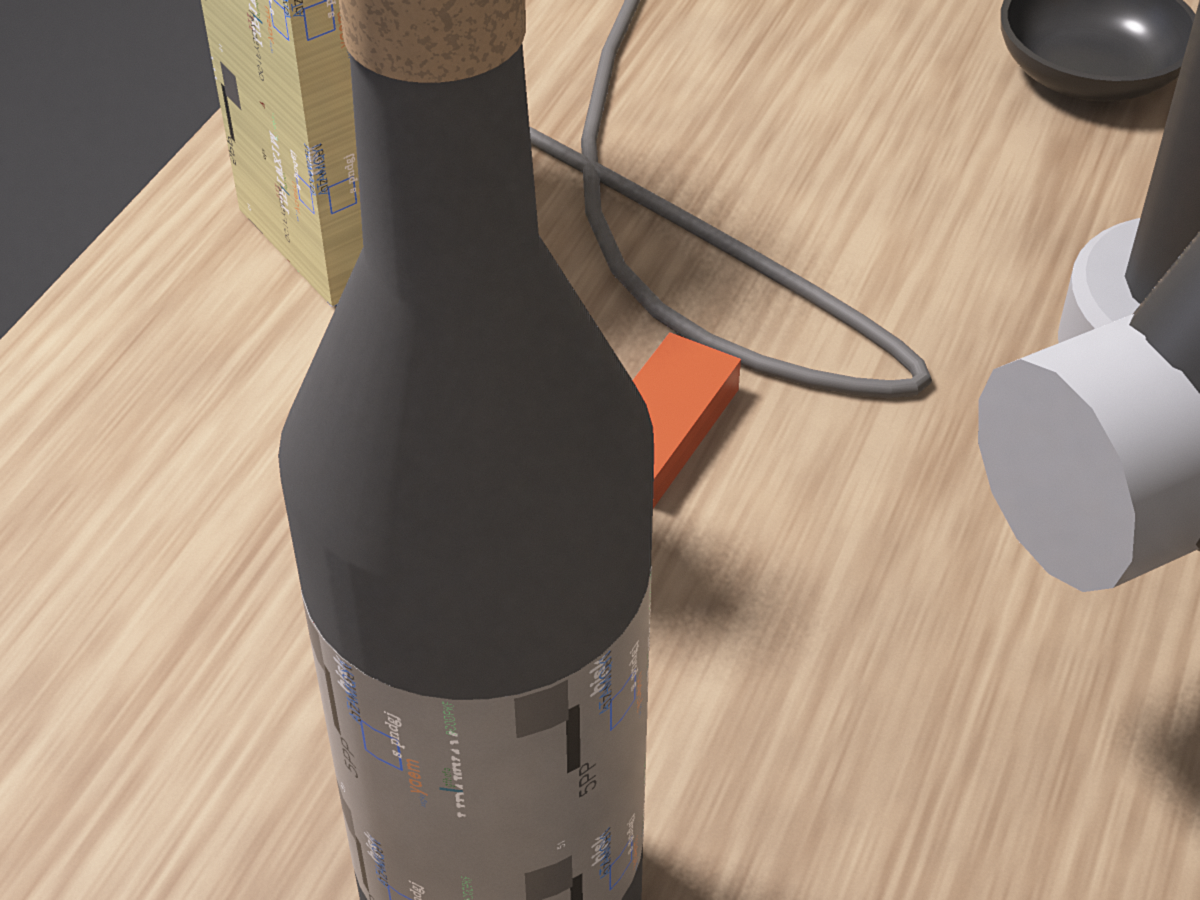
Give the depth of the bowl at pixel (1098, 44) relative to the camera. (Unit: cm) ~78.4 centimeters
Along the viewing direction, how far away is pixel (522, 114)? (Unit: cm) ~31.0 centimeters
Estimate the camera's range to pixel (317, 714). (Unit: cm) ~55.3 centimeters
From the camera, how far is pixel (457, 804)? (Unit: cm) ~40.2 centimeters
